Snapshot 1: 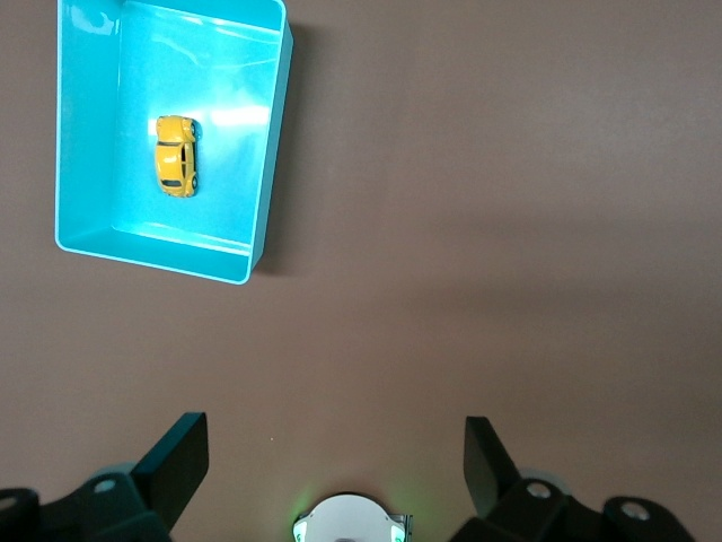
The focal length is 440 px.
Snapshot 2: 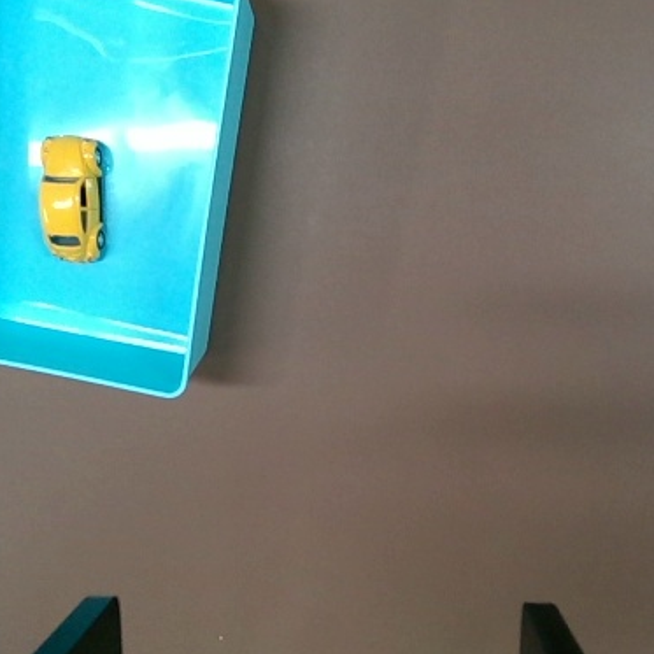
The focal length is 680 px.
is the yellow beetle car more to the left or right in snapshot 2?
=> left
